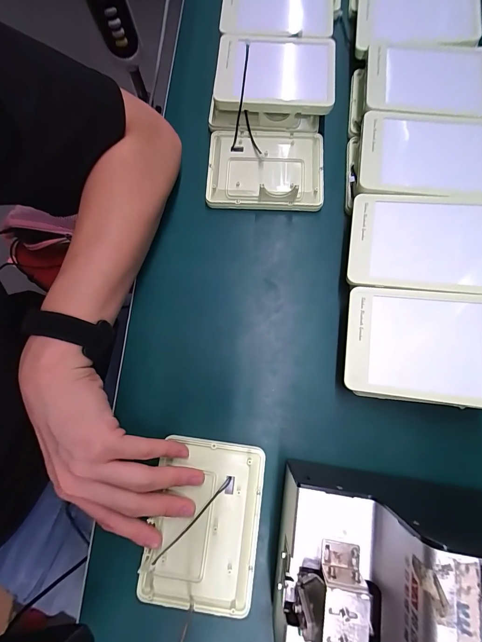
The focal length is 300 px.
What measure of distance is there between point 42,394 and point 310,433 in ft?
0.775

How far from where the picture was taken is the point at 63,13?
1.714 ft

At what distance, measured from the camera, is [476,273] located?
318 mm

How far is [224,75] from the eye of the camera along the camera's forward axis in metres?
0.469

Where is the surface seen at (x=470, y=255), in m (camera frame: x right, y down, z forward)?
(0.240, -0.069, 0.313)

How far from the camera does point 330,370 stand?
301 millimetres

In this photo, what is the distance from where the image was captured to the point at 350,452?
0.288m

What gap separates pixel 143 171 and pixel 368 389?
291 millimetres

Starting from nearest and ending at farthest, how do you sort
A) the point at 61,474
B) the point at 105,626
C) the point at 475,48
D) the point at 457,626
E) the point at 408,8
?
the point at 457,626 → the point at 61,474 → the point at 105,626 → the point at 475,48 → the point at 408,8

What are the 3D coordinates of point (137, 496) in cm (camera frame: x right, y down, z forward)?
(-8.5, 14.4, 24.4)

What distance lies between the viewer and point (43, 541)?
408 mm

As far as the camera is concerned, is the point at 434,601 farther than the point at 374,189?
No

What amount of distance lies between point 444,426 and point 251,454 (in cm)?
18.7

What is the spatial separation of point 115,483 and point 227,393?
12.2cm

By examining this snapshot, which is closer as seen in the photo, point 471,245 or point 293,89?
point 471,245

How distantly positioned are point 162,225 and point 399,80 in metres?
0.325

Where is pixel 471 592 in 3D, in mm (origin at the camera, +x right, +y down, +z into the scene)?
(107, 127, 140)

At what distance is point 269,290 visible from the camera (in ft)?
1.074

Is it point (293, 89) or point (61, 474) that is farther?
point (293, 89)

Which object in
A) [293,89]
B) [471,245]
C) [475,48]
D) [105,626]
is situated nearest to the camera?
[105,626]

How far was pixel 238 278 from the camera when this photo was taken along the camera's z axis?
1.089 ft

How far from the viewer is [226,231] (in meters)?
0.344

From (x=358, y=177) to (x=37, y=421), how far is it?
0.371 meters
